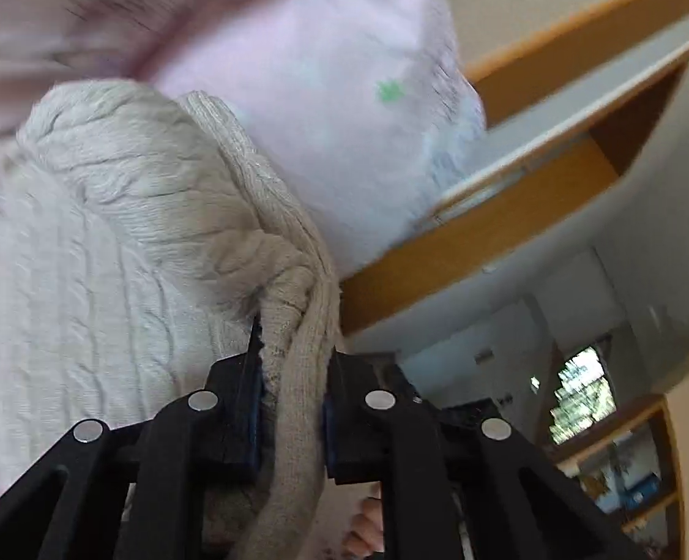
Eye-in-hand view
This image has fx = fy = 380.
Input: What's the camera depth reading for the point at (x=413, y=190)?
A: 216mm B: 50mm C: 450mm D: 104mm
Output: C
Input: What's the camera depth reading for the point at (x=169, y=65)?
A: 208mm B: 146mm
Output: A
Input: What's the camera depth reading for the point at (x=519, y=218)?
A: 1586mm B: 467mm C: 860mm
Output: A
Input: What's the camera depth reading for the point at (x=390, y=91)?
A: 293mm B: 463mm
Output: A
Input: What's the camera depth reading for the point at (x=11, y=123)?
A: 333mm B: 140mm C: 216mm D: 513mm
Output: B
Input: What's the camera depth reading for the point at (x=407, y=222)?
A: 141mm B: 511mm C: 217mm D: 333mm
Output: B
Input: Along the viewing direction, how far away is the point at (x=381, y=204)?
A: 420mm B: 209mm C: 52mm D: 104mm
Output: A
Input: For the log: distance between the point at (x=390, y=91) and the point at (x=381, y=204)?
A: 411mm B: 246mm C: 147mm
Output: C
